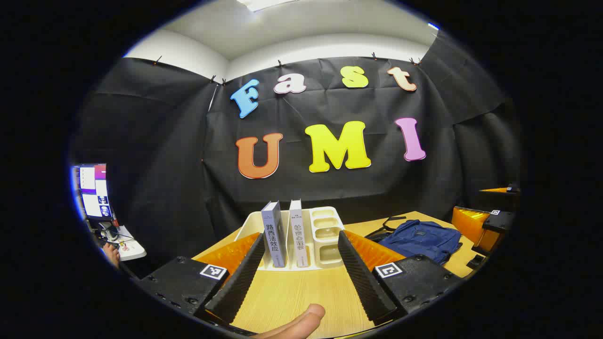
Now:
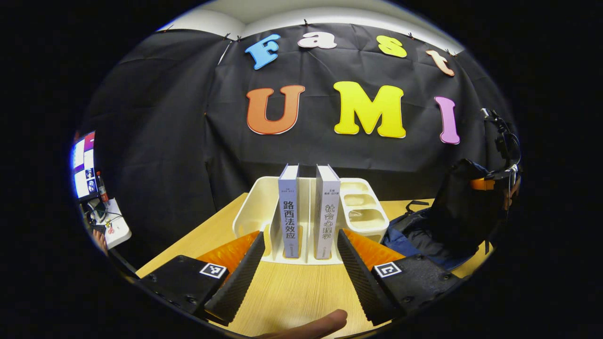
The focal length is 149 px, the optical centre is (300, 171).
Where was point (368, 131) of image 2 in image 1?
[337, 166]
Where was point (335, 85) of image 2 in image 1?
[306, 130]
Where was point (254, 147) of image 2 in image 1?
[246, 189]
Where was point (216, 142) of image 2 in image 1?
[214, 185]
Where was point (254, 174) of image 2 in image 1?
[247, 211]
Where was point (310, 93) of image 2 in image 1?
[287, 140]
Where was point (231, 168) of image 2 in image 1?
[228, 207]
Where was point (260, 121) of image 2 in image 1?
[249, 167]
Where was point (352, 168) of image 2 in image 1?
[327, 199]
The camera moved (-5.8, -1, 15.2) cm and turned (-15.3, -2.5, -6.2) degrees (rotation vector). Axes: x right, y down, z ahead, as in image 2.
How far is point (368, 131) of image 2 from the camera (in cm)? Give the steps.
Same point in image 1: (337, 166)
Lens distortion: too large to triangulate
Depth ~ 60.8 cm
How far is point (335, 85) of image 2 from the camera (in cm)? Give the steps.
Same point in image 1: (306, 130)
Lens distortion: too large to triangulate
Depth ~ 59.2 cm
